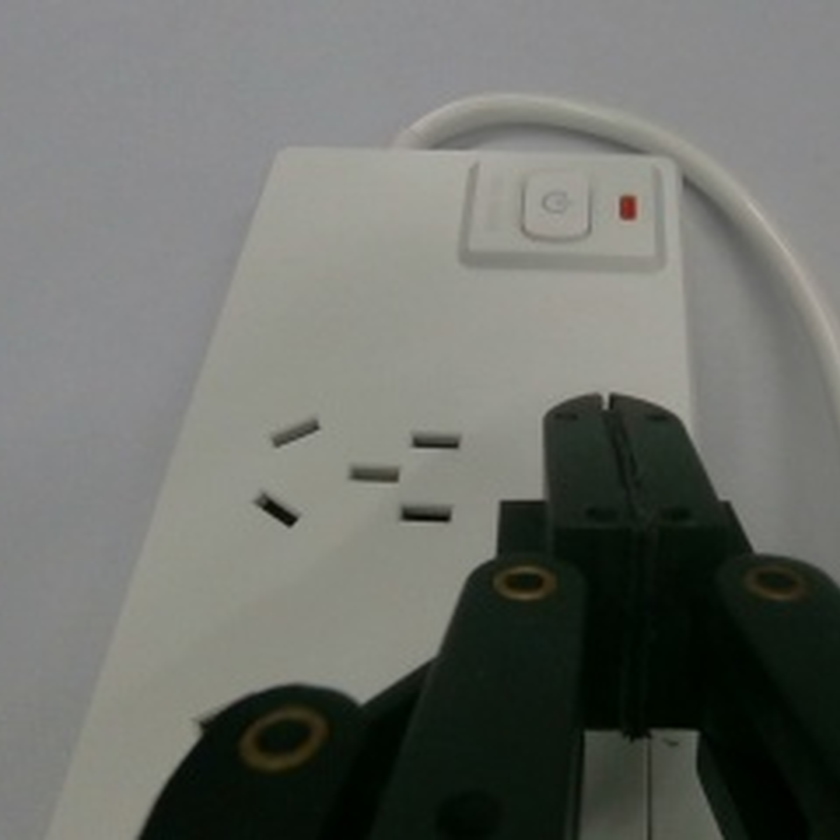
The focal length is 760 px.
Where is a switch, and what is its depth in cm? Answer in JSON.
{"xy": [554, 211], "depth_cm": 14.7}
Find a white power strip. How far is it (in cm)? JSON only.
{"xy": [362, 351], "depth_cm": 13.3}
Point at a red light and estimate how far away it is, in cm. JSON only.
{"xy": [631, 211], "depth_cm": 14.8}
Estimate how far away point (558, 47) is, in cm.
21.6
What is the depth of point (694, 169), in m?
0.18
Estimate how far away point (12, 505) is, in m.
0.15
